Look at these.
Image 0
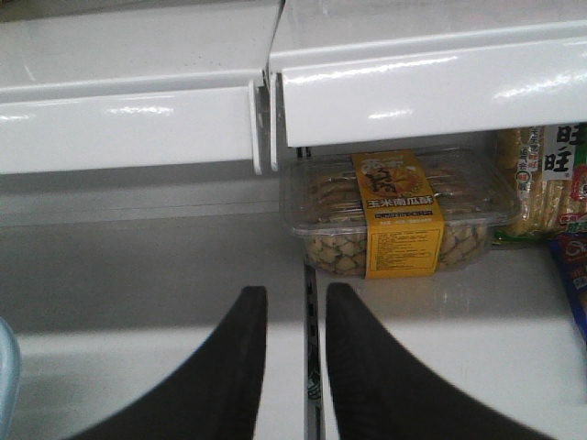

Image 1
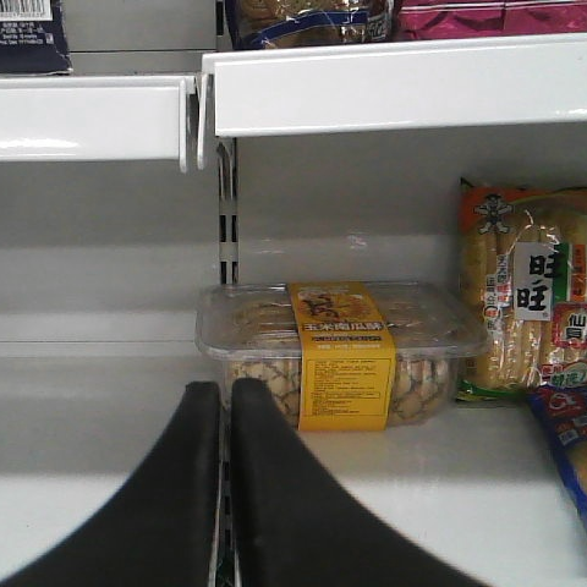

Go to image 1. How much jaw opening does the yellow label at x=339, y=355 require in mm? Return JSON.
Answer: {"value_mm": 73}
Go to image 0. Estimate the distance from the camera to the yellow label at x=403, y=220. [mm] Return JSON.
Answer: {"value_mm": 435}
